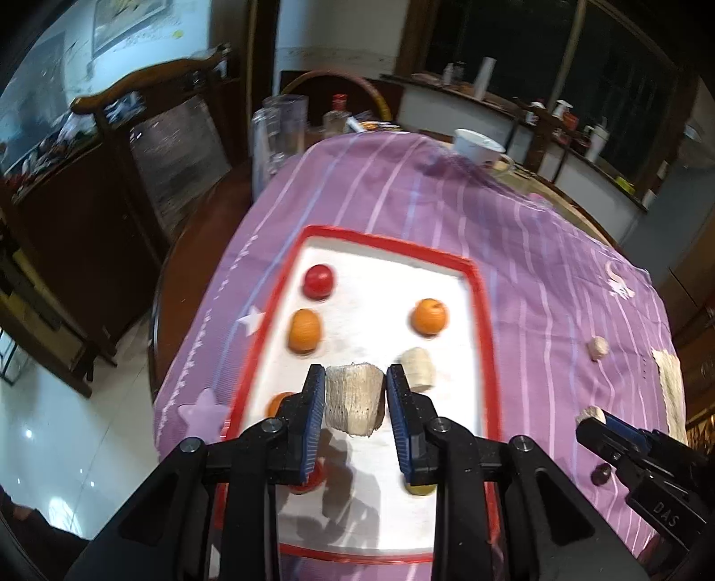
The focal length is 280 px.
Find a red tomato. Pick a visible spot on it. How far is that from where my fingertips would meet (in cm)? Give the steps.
Where the fingertips would meet: at (355, 372), depth ≈ 13.1 cm
Red tomato: at (318, 281), depth ≈ 25.5 cm
Forward = object depth - fingertip depth = 25.5 - 13.1 = 12.4 cm
Right of the fingertips ≈ -3.5 cm
Down from the fingertips ≈ -5.3 cm
Total distance = sqrt(forward^2 + right^2 + down^2) = sqrt(12.4^2 + (-3.5)^2 + (-5.3)^2) = 13.9 cm
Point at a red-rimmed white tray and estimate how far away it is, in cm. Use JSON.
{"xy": [361, 517], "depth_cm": 15.6}
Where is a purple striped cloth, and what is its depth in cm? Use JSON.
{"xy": [547, 277], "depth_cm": 35.7}
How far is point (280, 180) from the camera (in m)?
0.34
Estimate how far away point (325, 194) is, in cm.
34.5
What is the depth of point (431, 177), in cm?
44.2
